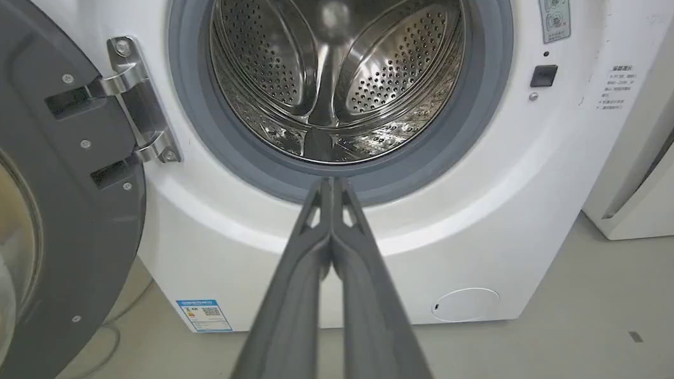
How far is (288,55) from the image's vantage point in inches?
26.19

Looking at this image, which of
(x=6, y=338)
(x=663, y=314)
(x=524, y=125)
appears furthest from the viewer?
(x=663, y=314)

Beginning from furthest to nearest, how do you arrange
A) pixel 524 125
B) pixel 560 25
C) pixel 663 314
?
pixel 663 314
pixel 524 125
pixel 560 25

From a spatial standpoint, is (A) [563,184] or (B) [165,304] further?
(B) [165,304]

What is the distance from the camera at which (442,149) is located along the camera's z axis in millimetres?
368

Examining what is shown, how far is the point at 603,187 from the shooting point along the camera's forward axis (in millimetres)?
707

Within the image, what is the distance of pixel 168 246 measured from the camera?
17.39 inches

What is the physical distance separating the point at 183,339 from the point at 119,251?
376 millimetres

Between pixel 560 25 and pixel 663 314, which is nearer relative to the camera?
pixel 560 25

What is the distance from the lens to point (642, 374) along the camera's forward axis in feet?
1.68

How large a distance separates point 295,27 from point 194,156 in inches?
15.90

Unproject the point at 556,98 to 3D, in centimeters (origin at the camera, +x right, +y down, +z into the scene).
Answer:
(23.3, -9.6, 32.0)

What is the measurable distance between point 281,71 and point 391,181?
42.9 centimetres

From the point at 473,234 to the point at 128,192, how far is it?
16.37 inches

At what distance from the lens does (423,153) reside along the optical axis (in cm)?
39.8

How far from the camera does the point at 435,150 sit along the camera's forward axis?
37.9cm

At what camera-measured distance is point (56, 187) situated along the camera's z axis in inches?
10.54

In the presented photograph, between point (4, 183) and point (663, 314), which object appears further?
point (663, 314)

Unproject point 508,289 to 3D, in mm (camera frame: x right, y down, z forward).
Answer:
(280, 163, 515)

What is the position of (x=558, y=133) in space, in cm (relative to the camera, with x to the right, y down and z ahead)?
(24.3, -6.1, 33.3)

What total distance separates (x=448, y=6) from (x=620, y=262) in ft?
2.22

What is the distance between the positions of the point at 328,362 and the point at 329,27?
2.118 feet

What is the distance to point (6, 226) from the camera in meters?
0.23
